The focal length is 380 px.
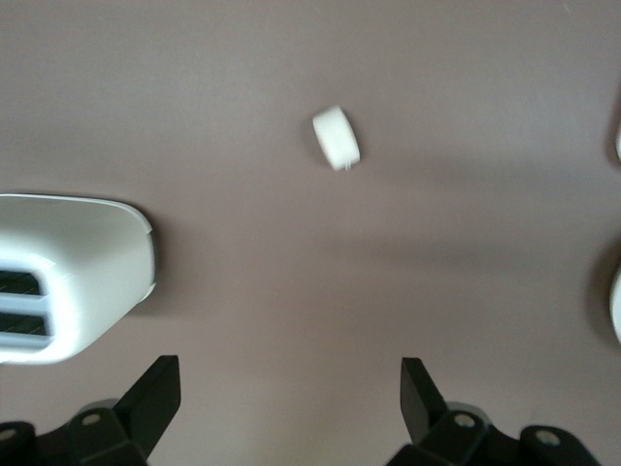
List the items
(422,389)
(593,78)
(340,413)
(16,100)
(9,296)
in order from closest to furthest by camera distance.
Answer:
(422,389) → (9,296) → (593,78) → (16,100) → (340,413)

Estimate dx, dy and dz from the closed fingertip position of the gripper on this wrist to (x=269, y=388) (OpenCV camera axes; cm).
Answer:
(-5.2, 15.0, 36.0)

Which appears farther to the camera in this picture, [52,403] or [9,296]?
[52,403]

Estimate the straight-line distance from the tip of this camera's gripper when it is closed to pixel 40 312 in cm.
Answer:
29.8

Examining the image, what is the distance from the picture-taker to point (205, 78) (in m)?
0.415

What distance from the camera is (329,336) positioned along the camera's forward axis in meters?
0.498

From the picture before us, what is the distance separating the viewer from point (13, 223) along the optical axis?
0.349m

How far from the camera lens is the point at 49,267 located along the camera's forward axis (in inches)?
12.35

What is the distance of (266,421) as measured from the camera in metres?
0.540

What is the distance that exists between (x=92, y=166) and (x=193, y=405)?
351mm

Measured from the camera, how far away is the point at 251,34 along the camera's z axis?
401 millimetres

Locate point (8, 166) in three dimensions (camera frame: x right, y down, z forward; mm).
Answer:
(-369, -85, 450)

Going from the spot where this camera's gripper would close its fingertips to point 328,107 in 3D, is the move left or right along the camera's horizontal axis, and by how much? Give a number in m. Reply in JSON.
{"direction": "right", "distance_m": 0.027}

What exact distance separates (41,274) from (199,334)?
226 mm

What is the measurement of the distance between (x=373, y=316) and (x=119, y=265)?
0.999 feet

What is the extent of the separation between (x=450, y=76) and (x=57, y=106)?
0.445 meters

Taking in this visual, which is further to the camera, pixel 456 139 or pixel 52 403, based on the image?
pixel 52 403

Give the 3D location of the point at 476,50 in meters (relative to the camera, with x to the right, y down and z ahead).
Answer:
(0.174, -0.199, 0.398)

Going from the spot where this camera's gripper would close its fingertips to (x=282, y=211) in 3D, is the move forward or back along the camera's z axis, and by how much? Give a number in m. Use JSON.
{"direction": "forward", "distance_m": 0.289}

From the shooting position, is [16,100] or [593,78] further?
[16,100]

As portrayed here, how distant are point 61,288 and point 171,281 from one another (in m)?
0.169

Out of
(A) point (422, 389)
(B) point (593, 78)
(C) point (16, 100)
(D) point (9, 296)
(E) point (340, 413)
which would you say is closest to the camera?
(A) point (422, 389)

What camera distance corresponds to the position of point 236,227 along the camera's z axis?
461mm

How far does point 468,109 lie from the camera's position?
1.359 ft

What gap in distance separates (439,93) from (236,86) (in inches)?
8.82

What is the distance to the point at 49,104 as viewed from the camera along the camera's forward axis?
16.87 inches

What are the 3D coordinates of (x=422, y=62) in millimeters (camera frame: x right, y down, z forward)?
(118, -188, 403)
